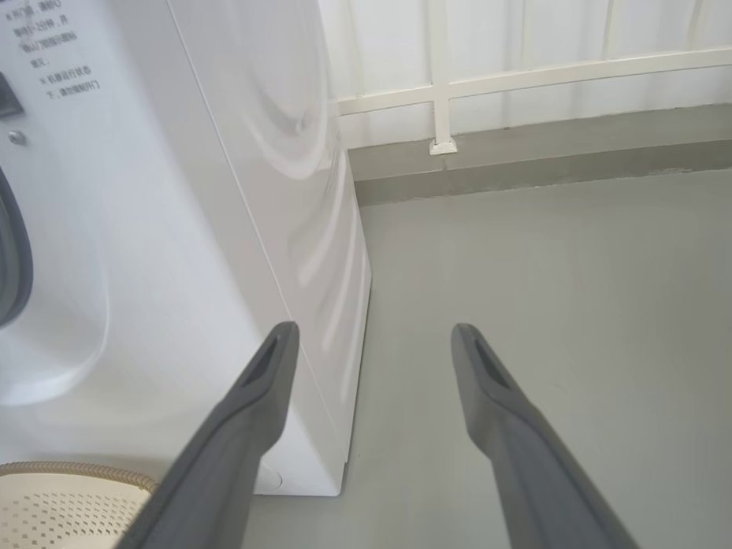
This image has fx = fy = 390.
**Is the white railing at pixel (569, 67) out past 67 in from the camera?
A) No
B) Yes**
A

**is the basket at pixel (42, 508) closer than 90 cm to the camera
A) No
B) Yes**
B

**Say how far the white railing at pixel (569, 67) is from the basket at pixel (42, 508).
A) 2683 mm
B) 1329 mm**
B

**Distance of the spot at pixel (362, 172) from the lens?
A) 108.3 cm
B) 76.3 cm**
A

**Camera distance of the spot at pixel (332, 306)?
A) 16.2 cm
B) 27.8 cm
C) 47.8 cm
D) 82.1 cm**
C

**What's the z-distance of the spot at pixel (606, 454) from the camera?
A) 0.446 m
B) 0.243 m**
A

